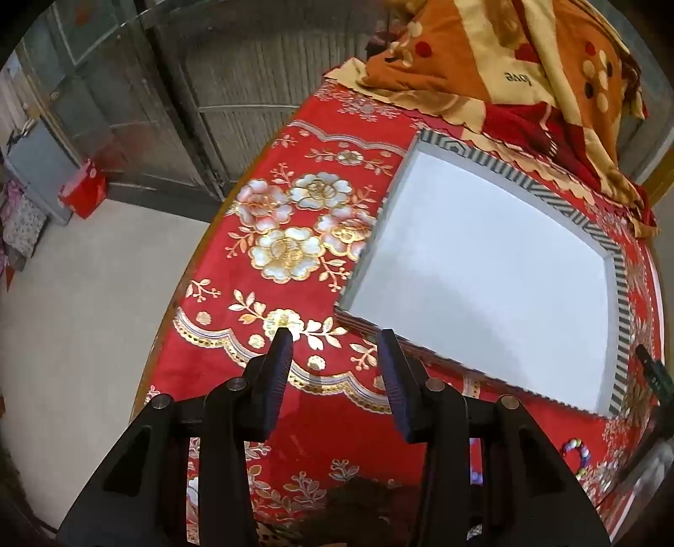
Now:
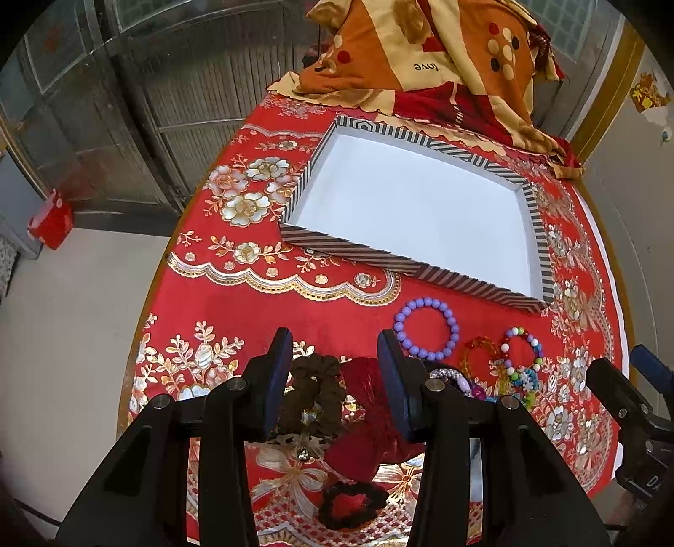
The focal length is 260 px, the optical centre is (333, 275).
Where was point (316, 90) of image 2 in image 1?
[387, 85]
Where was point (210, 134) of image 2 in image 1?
[255, 118]
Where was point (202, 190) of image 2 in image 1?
[226, 216]
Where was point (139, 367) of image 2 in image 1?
hidden
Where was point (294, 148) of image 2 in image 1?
[358, 164]
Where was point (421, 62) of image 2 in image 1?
[512, 72]
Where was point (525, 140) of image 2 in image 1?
[612, 187]
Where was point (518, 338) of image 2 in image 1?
[573, 450]
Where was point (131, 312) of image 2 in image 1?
[154, 295]
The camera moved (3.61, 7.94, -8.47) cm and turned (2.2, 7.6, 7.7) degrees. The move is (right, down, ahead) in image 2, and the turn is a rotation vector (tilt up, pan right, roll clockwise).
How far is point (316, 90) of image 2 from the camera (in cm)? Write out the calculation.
In image 1: (387, 85)
Lens distortion: too large to triangulate
Depth: about 42.9 cm
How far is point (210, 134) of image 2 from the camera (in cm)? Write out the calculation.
In image 1: (255, 118)
Lens distortion: too large to triangulate
Depth: about 82.6 cm
